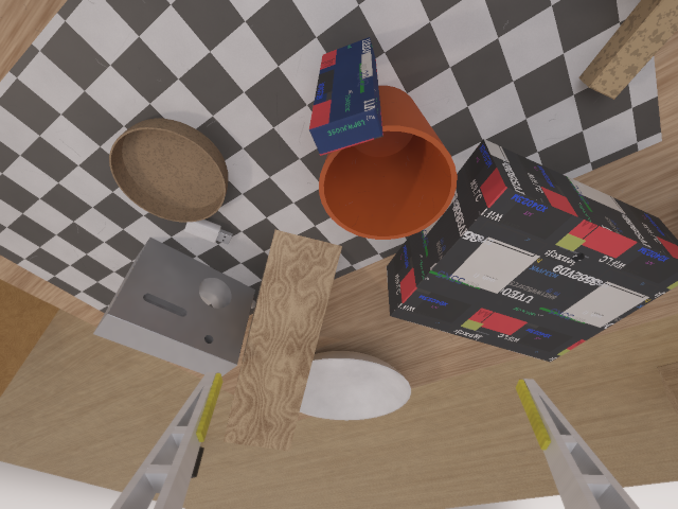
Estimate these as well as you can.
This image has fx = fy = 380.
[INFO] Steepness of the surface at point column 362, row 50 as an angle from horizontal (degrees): 90
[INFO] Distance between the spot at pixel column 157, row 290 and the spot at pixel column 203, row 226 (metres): 0.07
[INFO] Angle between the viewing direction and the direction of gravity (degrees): 45
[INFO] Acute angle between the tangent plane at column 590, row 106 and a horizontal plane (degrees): 0
